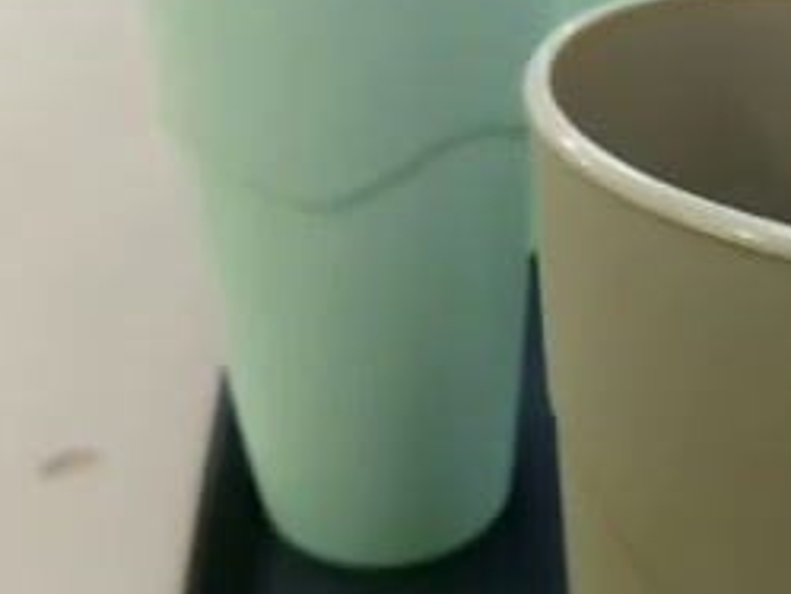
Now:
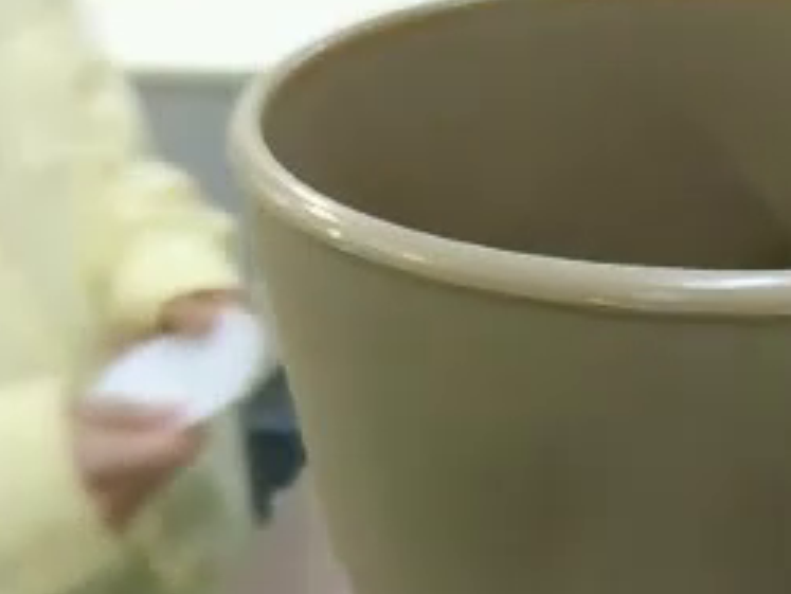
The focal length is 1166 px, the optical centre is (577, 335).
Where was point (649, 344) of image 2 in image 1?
moved
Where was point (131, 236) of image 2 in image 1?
out of view
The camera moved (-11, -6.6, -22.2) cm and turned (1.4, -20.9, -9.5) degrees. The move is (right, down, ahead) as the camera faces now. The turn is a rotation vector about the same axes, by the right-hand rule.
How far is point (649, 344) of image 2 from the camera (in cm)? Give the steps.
In image 1: it moved, so can't triangulate
Depth ≈ 7.2 cm
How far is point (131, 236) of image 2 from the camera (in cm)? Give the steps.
In image 1: out of view, so can't triangulate
Depth ≈ 65.8 cm
